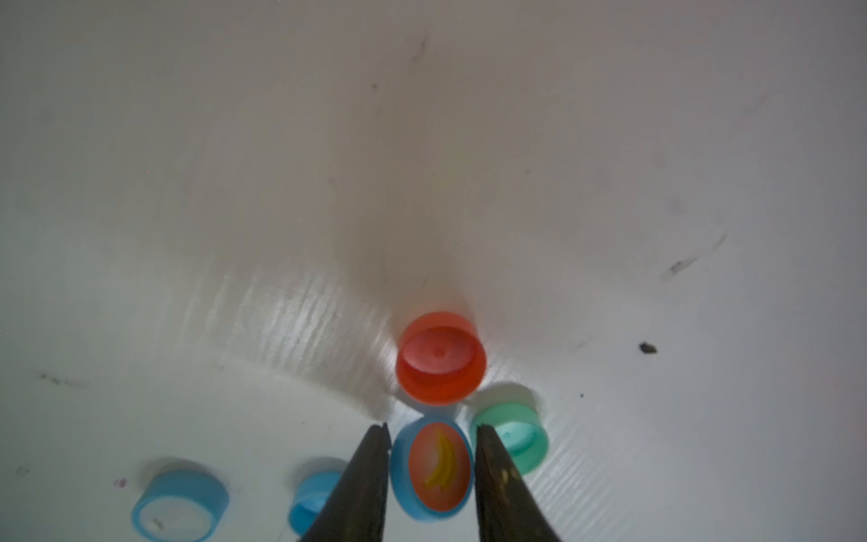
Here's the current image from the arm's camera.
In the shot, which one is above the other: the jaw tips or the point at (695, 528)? The jaw tips.
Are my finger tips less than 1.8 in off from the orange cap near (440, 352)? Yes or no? Yes.
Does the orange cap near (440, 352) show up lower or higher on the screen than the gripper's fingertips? Higher.
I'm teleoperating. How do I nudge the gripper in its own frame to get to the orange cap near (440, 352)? Right 0.1 in, up 1.0 in and forward 0.3 in.
